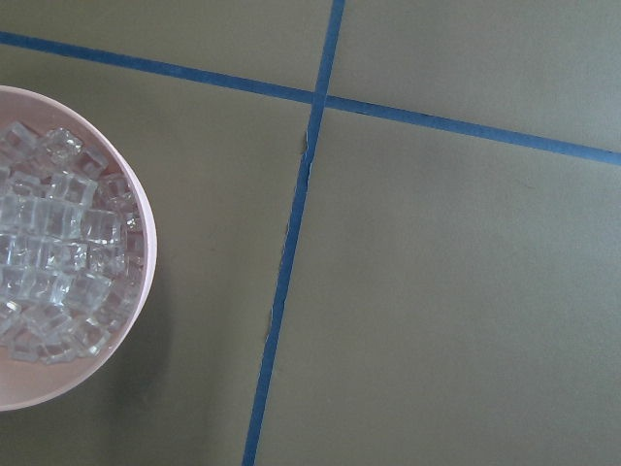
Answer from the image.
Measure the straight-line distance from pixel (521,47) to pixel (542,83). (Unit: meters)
I'd say 0.036m.
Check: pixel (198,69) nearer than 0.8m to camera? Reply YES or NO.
YES.
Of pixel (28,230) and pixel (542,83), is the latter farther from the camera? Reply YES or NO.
YES.
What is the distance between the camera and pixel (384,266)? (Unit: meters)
I'd estimate 0.374m.
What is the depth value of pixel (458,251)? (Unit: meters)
0.375m from the camera.
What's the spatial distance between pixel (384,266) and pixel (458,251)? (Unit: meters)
0.063m or so.
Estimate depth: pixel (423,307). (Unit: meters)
0.375m.
